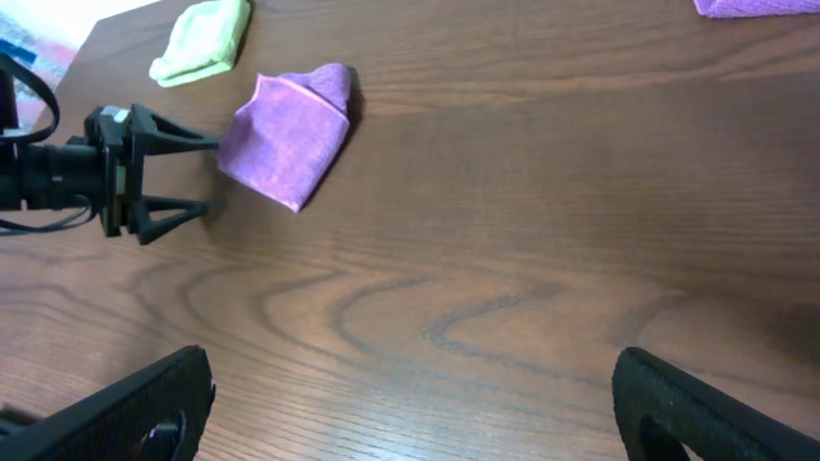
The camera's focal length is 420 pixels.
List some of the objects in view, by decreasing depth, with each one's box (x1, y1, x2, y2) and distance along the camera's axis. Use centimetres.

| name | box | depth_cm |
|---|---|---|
| light green cloth | [149, 0, 250, 87] | 61.7 |
| purple cloth | [218, 63, 351, 211] | 44.6 |

